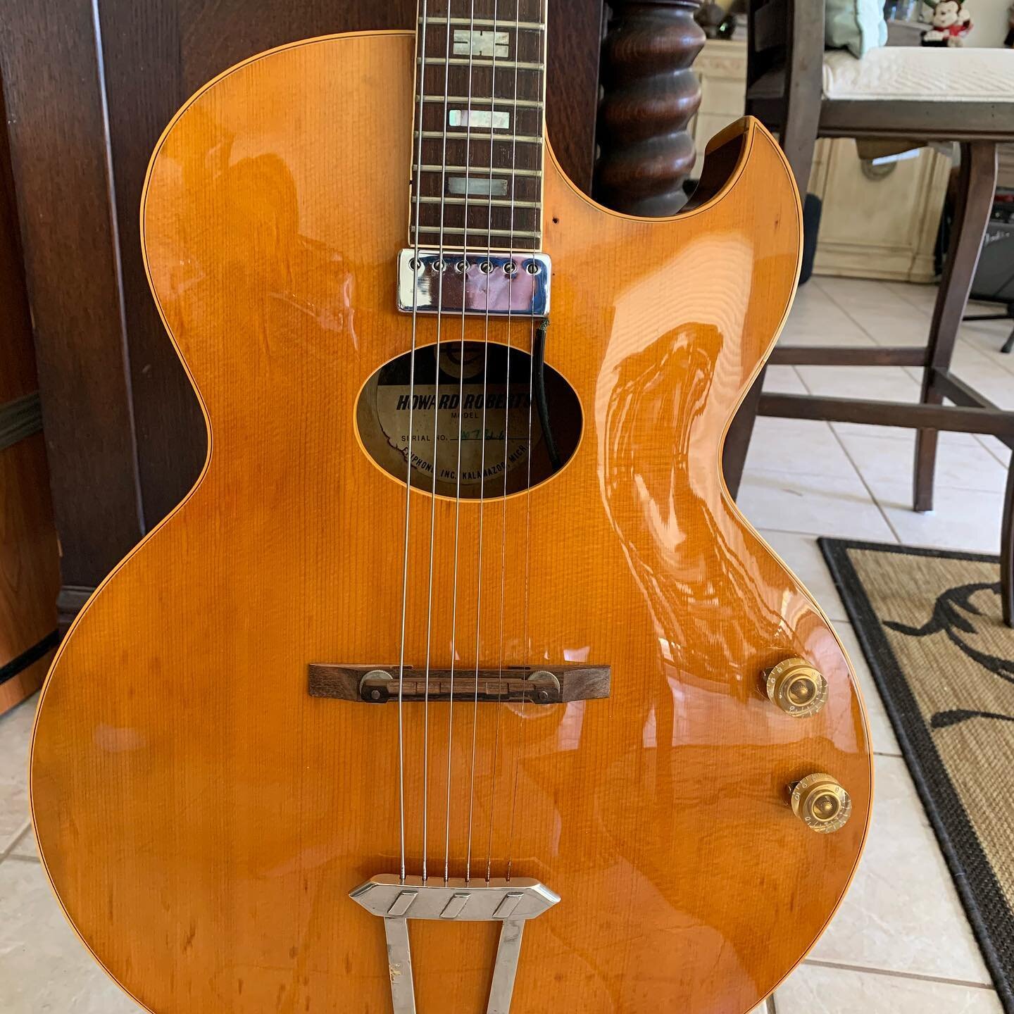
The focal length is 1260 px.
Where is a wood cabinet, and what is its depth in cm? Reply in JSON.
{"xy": [843, 186], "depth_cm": 278.8}
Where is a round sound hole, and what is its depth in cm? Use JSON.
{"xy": [467, 421], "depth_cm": 66.6}
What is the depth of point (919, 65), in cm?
86.0
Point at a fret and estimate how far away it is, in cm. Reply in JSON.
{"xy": [477, 202], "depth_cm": 56.9}
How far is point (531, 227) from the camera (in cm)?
57.2
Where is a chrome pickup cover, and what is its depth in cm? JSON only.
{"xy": [472, 282], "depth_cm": 57.2}
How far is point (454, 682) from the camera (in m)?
0.586
